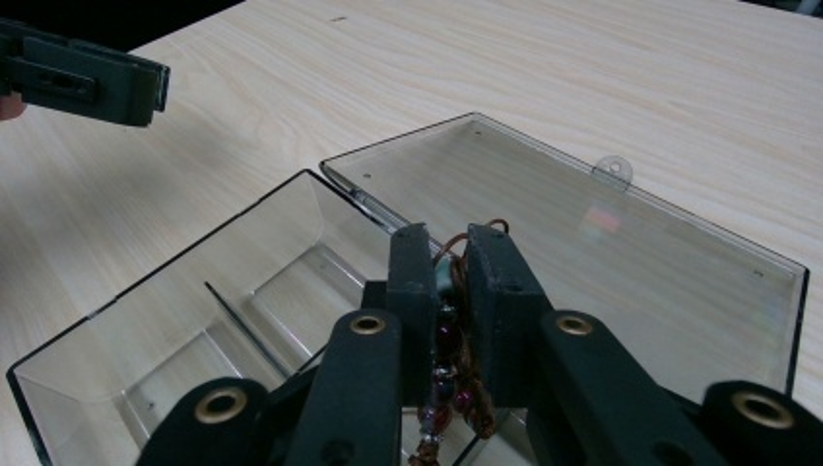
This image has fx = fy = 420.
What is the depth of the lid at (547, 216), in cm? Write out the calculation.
Real span ≈ 21.2 cm
Edge pixels: (407, 134), (792, 360)
Apparent span = sqrt((792 - 407)^2 + (360 - 134)^2) = 446 px
Depth = focal length * real span / apparent span = 420 * 21.2 / 446 = 20.0 cm
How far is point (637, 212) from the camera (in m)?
0.213
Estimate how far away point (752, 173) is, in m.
0.225
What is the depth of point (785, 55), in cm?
29.0
